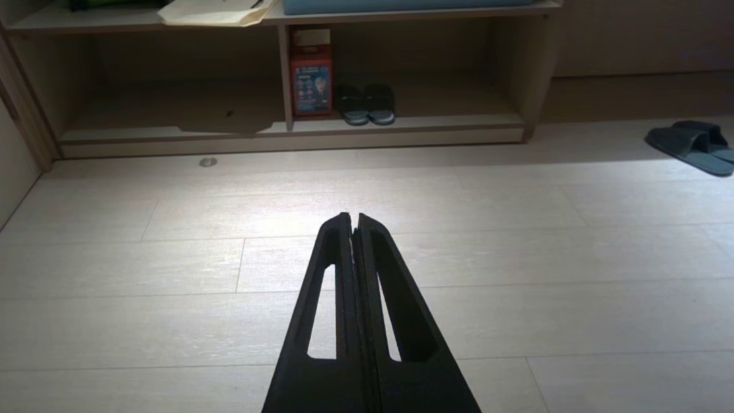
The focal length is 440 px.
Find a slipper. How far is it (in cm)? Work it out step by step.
Position in the image: (681, 142)
Edges: (686, 162), (700, 131)
Span in pixels = √((700 − 686)² + (162 − 131)²) = 34 px
True span ≈ 10.5 cm
Distance = focal length × true span ÷ span in pixels = 440 × 10.5 ÷ 34 = 135.9 cm
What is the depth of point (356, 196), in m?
1.313
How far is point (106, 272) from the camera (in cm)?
111.3
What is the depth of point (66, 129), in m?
1.531
